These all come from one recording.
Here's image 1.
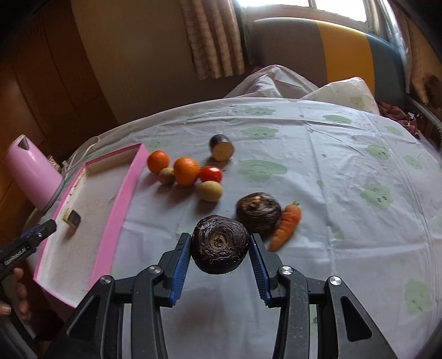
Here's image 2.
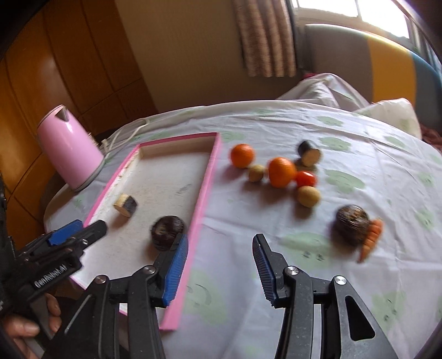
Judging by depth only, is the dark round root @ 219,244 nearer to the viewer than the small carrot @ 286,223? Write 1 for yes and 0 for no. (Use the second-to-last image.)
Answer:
1
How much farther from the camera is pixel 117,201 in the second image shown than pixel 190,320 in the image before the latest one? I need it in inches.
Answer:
3.9
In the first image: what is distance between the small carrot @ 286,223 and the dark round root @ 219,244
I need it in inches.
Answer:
3.1
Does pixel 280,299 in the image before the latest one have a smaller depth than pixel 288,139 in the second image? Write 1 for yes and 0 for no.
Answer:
1
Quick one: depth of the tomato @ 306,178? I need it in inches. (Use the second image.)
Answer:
7.7
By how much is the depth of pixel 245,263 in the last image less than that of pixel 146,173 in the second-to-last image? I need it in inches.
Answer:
4.6
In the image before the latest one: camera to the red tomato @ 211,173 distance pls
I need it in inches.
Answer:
8.5
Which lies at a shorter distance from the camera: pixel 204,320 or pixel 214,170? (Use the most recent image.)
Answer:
pixel 204,320
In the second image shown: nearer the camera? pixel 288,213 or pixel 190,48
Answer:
pixel 288,213
